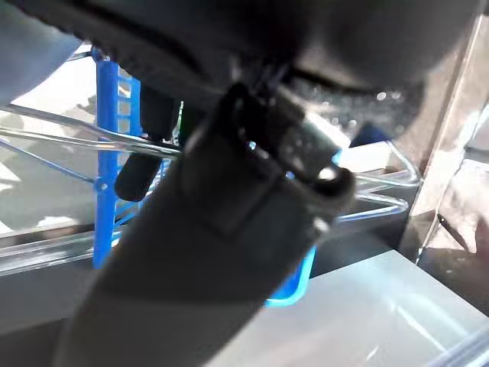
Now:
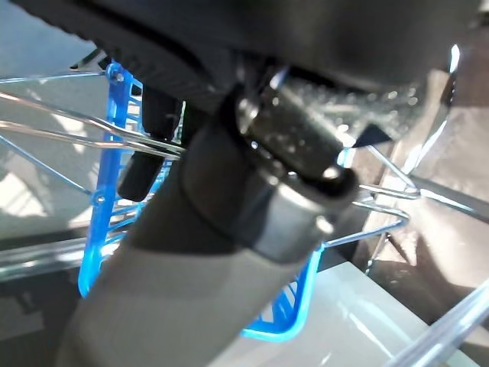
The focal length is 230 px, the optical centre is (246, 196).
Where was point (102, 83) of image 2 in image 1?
hidden
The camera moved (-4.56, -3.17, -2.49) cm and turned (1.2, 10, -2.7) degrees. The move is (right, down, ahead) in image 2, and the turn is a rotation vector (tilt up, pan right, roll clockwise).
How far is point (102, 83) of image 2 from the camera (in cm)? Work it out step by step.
Match in image 1: hidden, so can't triangulate
Depth ≈ 44.1 cm
